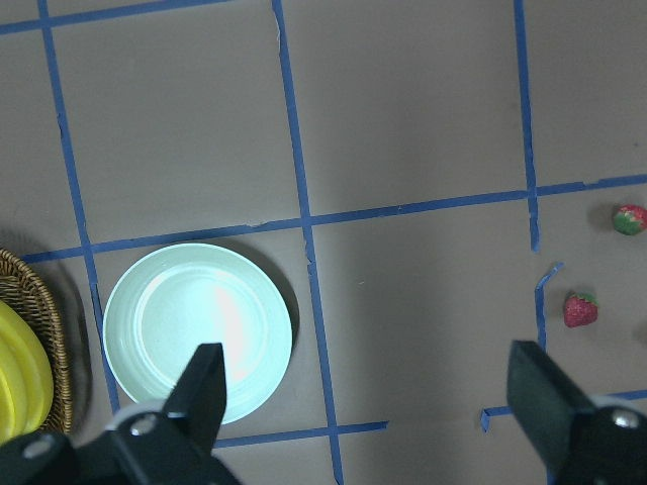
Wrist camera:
[request] How far apart sideways are the gripper tips and the bumpy strawberry at (580, 307), and in what direction?
[reply] 0.236 metres to the right.
[request] Is the plate at (189, 295) still farther away than 0.2 metres along the line the tool tip is pointing? Return a boolean.
[reply] True
[request] In gripper-forward terms, how far away is the bumpy strawberry at (580, 307) from the tips?
[reply] 0.317 metres.
[request] The plate at (189, 295) left of the gripper? Return a boolean.
[reply] True
